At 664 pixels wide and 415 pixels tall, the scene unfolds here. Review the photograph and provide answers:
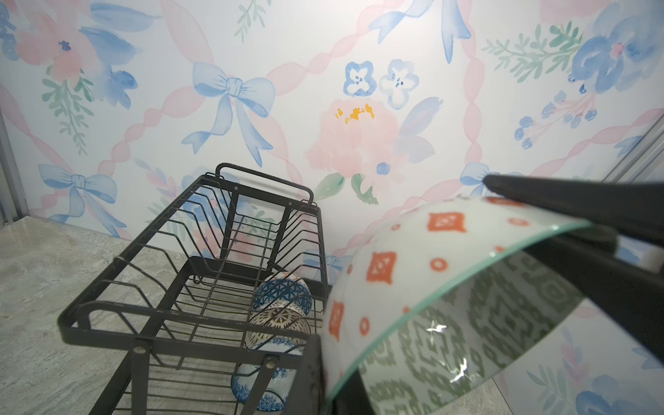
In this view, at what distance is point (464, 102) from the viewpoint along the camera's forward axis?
0.45 metres

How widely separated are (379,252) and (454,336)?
0.319 ft

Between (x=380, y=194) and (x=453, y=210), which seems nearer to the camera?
(x=453, y=210)

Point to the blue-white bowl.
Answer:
[277, 392]

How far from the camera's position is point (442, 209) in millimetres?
74

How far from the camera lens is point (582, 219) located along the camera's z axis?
0.06 metres

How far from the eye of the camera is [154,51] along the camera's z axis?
390 mm

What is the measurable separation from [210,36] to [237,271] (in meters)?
0.41

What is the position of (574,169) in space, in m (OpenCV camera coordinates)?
(0.539, -0.090, 0.504)

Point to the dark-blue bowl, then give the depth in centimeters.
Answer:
(284, 294), 41.5 centimeters

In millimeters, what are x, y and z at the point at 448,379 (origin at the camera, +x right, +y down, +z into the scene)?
(68, 87, 130)

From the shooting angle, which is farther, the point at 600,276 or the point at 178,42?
the point at 178,42

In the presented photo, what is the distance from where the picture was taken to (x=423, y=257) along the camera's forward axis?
0.06 m

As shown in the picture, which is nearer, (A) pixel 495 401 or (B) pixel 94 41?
(B) pixel 94 41

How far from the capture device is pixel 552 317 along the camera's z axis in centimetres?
10.3

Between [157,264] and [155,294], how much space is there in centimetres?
7.6

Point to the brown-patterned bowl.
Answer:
[279,324]

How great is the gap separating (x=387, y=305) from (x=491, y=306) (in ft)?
0.32

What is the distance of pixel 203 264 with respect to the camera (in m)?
0.48

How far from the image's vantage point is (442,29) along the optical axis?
1.289ft
